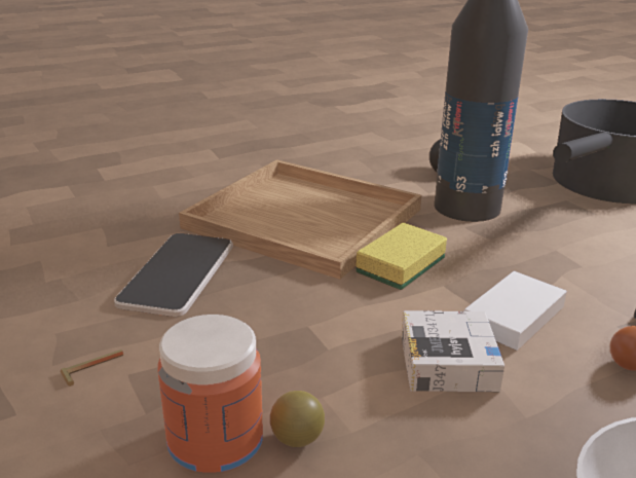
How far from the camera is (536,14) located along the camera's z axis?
7.156ft

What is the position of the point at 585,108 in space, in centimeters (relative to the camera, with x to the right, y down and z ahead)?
(39.8, -19.4, 106.1)

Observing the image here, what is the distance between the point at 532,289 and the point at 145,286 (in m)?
0.401

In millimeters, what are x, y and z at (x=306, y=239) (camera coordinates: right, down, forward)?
(-14, 0, 852)

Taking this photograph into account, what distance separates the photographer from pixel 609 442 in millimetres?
509

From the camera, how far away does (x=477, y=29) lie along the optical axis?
0.803 meters

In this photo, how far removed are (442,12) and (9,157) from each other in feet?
4.954

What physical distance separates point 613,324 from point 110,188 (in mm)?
666

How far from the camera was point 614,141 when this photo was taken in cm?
92.7

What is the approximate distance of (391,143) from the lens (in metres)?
1.159

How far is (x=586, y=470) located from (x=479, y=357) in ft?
0.464

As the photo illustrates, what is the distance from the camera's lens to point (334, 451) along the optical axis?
1.787 ft

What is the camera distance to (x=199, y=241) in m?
0.833

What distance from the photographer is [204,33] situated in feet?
6.205

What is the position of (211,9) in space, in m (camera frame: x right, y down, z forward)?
(-0.328, -0.703, 2.195)

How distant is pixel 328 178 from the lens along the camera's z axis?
0.987 m
